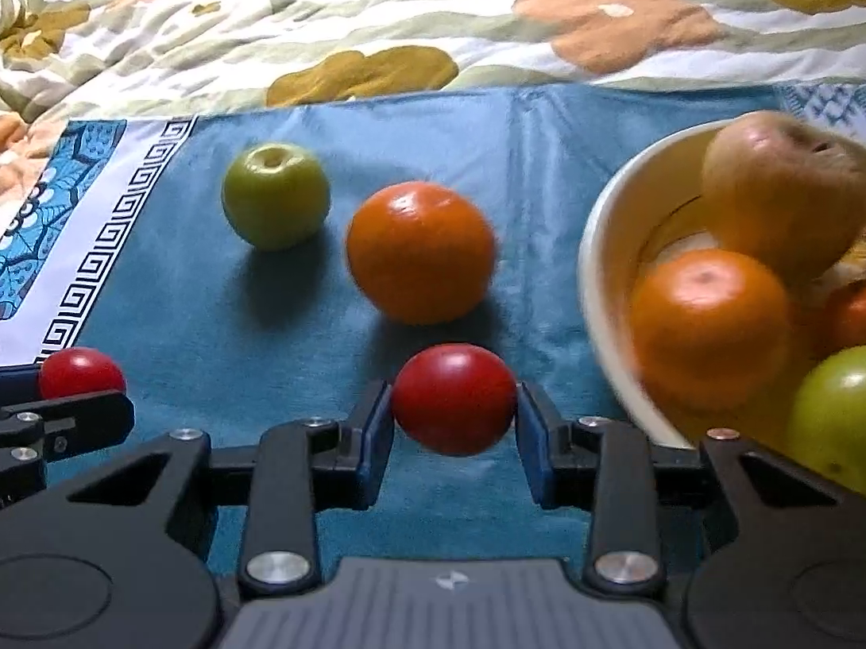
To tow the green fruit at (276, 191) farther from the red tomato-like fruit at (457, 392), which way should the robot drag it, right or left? left
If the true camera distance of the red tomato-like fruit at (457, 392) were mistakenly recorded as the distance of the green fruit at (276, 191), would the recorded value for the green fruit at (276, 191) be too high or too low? too low
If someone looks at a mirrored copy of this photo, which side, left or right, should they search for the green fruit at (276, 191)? right
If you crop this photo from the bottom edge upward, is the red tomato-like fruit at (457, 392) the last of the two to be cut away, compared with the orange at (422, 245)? no
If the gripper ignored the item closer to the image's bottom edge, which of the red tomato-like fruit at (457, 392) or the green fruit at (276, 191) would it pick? the green fruit
